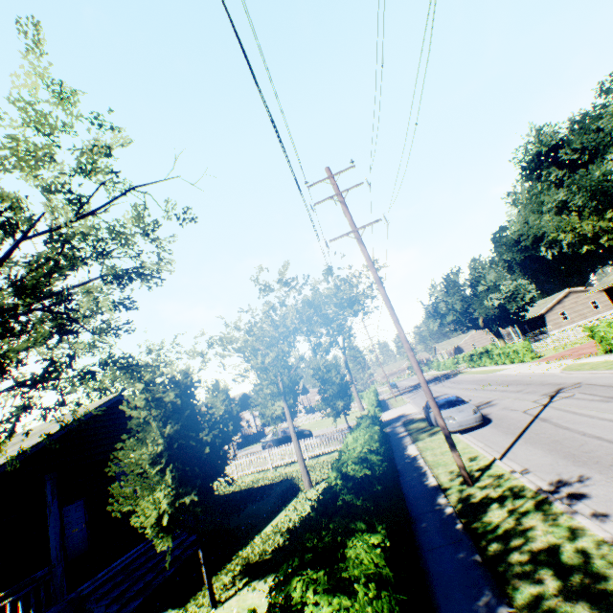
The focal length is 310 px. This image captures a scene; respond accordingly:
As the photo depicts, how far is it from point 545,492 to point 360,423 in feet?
34.5

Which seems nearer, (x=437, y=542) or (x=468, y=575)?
(x=468, y=575)

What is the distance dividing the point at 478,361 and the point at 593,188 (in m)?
36.8

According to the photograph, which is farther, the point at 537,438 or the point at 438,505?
the point at 537,438

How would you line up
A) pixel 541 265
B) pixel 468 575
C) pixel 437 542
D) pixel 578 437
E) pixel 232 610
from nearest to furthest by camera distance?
pixel 468 575 < pixel 437 542 < pixel 232 610 < pixel 578 437 < pixel 541 265

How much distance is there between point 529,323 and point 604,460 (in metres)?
60.1

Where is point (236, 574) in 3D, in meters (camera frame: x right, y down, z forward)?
(-2.04, 7.76, 8.88)

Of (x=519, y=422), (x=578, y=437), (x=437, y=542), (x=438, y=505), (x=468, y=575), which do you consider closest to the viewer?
(x=468, y=575)

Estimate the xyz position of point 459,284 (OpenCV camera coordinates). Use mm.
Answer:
(19299, -2722, 38719)

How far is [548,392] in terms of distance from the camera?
55.2ft

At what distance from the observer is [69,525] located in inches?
556

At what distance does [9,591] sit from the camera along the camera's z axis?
303 inches

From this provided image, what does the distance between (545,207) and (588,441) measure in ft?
222

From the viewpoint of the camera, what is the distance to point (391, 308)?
10.4m

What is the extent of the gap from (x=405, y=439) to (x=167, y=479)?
1397cm

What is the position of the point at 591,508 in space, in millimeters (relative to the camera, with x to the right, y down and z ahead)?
(5836, 4129, 6277)

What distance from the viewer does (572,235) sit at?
2151 inches

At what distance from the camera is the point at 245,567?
911 centimetres

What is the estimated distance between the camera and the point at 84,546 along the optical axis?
14.4 meters

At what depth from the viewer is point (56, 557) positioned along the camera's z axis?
8867 mm

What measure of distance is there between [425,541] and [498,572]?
6.38 ft

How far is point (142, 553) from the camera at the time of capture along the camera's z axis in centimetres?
1151

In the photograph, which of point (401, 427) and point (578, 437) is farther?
point (401, 427)
